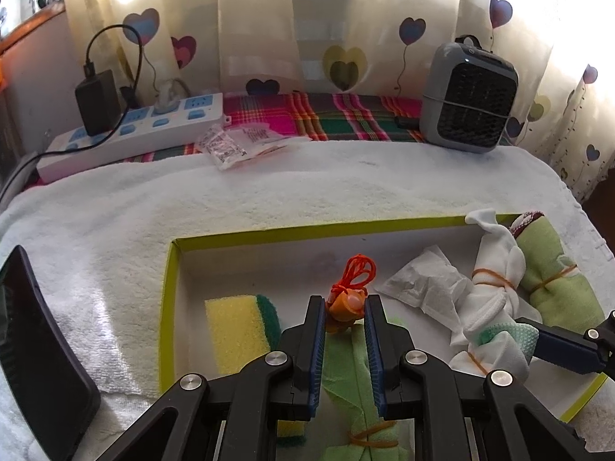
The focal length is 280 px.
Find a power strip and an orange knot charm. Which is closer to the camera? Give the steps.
Power strip: at (145, 131), depth ~ 22.3 cm
Orange knot charm: at (344, 305), depth ~ 11.7 cm
Depths: 11.7 < 22.3
Closer: orange knot charm
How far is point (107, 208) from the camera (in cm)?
16.8
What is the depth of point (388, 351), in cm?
8.2
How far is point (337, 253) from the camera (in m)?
0.16
